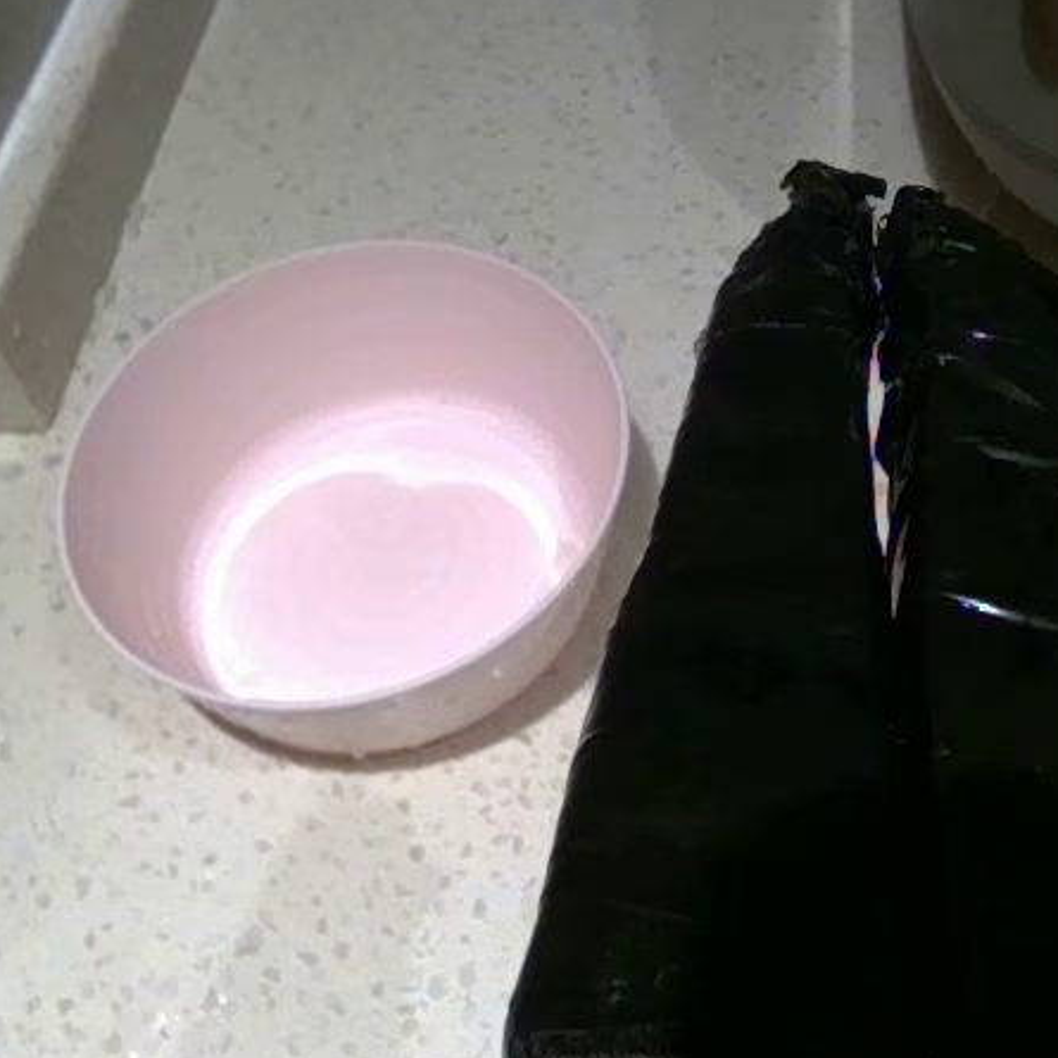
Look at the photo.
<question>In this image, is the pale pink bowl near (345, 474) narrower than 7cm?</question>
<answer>no</answer>
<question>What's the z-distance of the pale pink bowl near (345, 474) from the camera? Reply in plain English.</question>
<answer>The distance from the camera to the pale pink bowl near (345, 474) is 36.8cm.</answer>
